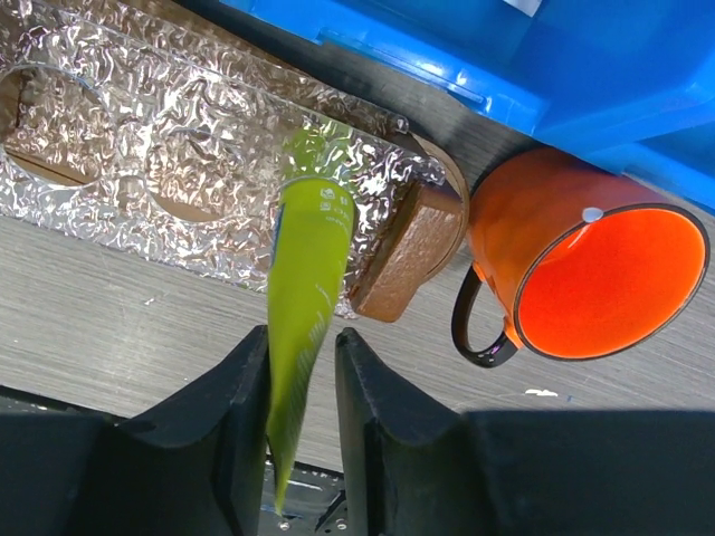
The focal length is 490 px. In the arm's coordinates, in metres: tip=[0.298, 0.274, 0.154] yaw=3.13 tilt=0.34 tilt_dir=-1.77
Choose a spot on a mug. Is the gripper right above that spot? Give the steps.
Mug: pixel (536, 223)
Spot straight below the gripper: (288, 176)
Error right in the picture ~ 0.111 m
Error up in the picture ~ 0.000 m
Picture right, in the arm's axes = (cos(yaw), sin(yaw)) = (cos(3.13), sin(3.13)) = (-1.000, 0.012)
Picture up, in the arm's axes = (-sin(yaw), cos(yaw)) = (-0.012, -1.000)
Move = error right * picture right + error up * picture up = 0.111 * (-1.000, 0.012) + 0.000 * (-0.012, -1.000) = (-0.111, 0.001) m
New position = tip + move = (0.298, 0.274) + (-0.111, 0.001) = (0.187, 0.275) m
Distance to move = sqrt((-0.111)**2 + 0.001**2) = 0.111 m
Lined up (within 0.02 m)? 0.111 >= 0.02, so no
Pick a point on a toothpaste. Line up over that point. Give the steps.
Toothpaste: pixel (307, 269)
Spot straight below the gripper: (288, 176)
Error right in the picture ~ 0.002 m
Error up in the picture ~ 0.026 m, after correcting for the viewing angle (in raw pixels, the point is below the landing spot)
Picture right, in the arm's axes = (cos(yaw), sin(yaw)) = (cos(3.13), sin(3.13)) = (-1.000, 0.012)
Picture up, in the arm's axes = (-sin(yaw), cos(yaw)) = (-0.012, -1.000)
Move = error right * picture right + error up * picture up = 0.002 * (-1.000, 0.012) + 0.026 * (-0.012, -1.000) = (-0.002, -0.026) m
New position = tip + move = (0.298, 0.274) + (-0.002, -0.026) = (0.296, 0.248) m
Distance to move = sqrt((-0.002)**2 + (-0.026)**2) = 0.026 m
Lined up before moving (within 0.02 m)? 0.026 >= 0.02, so no
